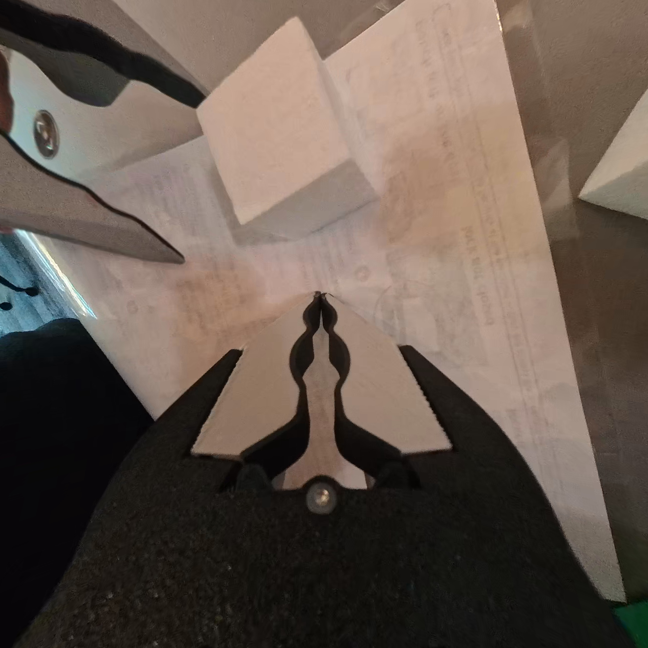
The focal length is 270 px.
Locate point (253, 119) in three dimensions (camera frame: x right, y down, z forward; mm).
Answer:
(-25, -73, 97)

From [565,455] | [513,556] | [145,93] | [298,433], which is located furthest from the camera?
[145,93]

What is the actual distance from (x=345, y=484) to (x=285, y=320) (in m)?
0.115

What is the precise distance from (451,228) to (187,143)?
164 millimetres

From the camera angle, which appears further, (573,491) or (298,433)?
(573,491)

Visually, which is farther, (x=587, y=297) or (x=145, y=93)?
(x=145, y=93)

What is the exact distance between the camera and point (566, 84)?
0.102m

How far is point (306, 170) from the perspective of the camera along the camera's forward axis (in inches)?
3.68

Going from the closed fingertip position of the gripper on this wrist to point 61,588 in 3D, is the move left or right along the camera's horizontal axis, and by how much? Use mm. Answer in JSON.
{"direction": "left", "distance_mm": 42}

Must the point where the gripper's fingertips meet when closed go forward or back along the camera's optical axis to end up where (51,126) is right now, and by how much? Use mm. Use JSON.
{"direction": "forward", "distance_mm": 62}

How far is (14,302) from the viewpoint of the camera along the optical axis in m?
1.858

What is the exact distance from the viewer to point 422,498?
0.169 ft

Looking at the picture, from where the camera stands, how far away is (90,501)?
17.0 centimetres

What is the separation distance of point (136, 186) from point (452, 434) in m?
0.239

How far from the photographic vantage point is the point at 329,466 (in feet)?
0.547

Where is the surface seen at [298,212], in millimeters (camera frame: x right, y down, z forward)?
(-11, -47, 113)

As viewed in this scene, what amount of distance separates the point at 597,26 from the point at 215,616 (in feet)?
0.635

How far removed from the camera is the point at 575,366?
116 mm

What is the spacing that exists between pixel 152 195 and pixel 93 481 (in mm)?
193

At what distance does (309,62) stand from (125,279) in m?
0.194

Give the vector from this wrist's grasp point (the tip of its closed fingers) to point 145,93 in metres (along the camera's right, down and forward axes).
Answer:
(-0.114, -0.134, 0.021)

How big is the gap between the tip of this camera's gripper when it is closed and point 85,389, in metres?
0.203

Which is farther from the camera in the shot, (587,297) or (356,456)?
(587,297)

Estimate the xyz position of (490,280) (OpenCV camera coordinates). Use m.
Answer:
(0.075, -0.019, 0.122)

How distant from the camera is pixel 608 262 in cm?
10.6

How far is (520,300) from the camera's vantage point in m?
0.119

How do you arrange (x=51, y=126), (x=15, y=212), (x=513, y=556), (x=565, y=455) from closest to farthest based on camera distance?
(x=513, y=556) → (x=15, y=212) → (x=565, y=455) → (x=51, y=126)
